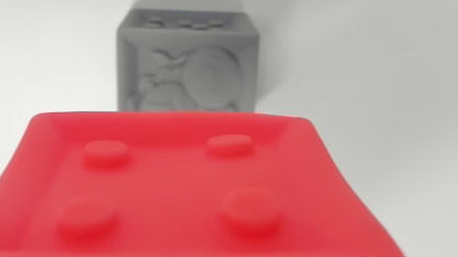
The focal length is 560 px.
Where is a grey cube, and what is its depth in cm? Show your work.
Position in the image: (181, 60)
Opposite edges: (118, 60), (256, 60)
Apparent size = 256 - 118 = 138 px
Real size ~ 5.2 cm
Distance = focal length * real size / apparent size = 560 * 5.2 / 138 = 21.1 cm
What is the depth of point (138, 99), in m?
0.217
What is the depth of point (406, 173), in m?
0.279
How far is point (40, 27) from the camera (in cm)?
25.8
